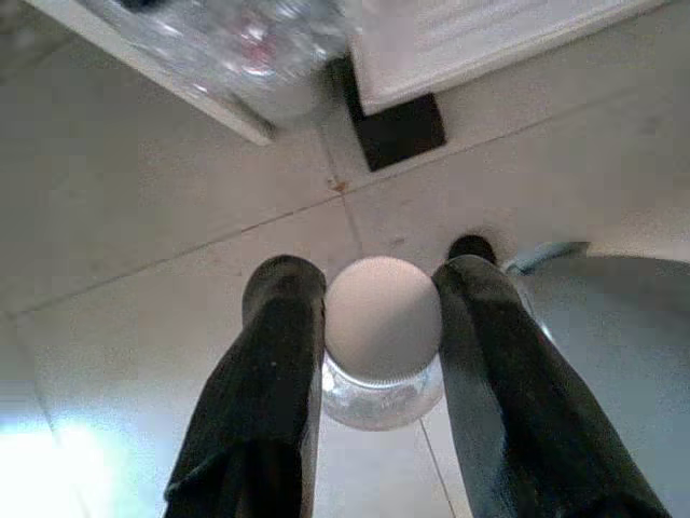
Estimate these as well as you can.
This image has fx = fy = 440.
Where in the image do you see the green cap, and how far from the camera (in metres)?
Green cap not visible.
